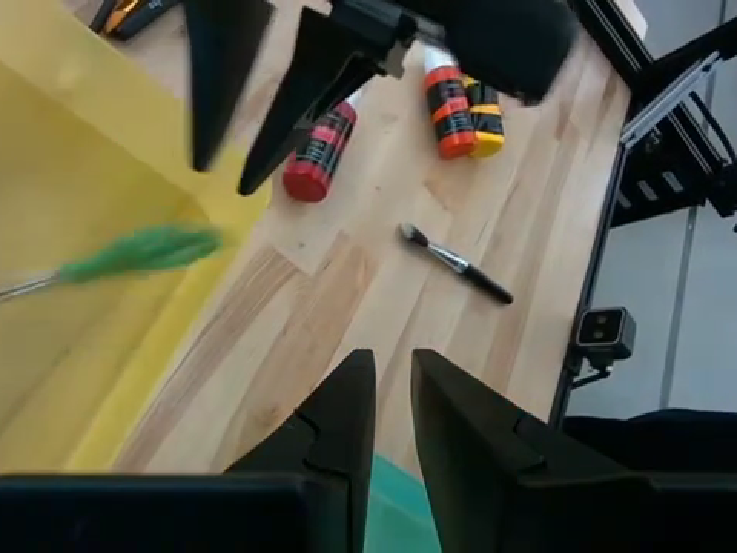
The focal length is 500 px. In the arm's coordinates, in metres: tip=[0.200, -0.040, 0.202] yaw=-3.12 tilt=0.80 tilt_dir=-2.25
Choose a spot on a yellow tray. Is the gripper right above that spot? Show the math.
Yellow tray: pixel (23, 148)
Spot straight below the gripper: (160, 386)
Offset right in the picture ≈ -0.084 m
Offset up in the picture ≈ 0.127 m
Picture right, in the arm's axes = (cos(yaw), sin(yaw)) = (cos(-3.12), sin(-3.12)) = (-1.000, -0.022)
Picture up, in the arm's axes = (-sin(yaw), cos(yaw)) = (0.022, -1.000)
Move = offset right * picture right + offset up * picture up = -0.084 * (-1.000, -0.022) + 0.127 * (0.022, -1.000) = (0.087, -0.125) m
New position = tip + move = (0.200, -0.040) + (0.087, -0.125) = (0.287, -0.165) m
Length of the move = sqrt(0.087^2 + (-0.125)^2) = 0.152 m
Lined up (within 0.02 m)? 0.152 >= 0.02, so no
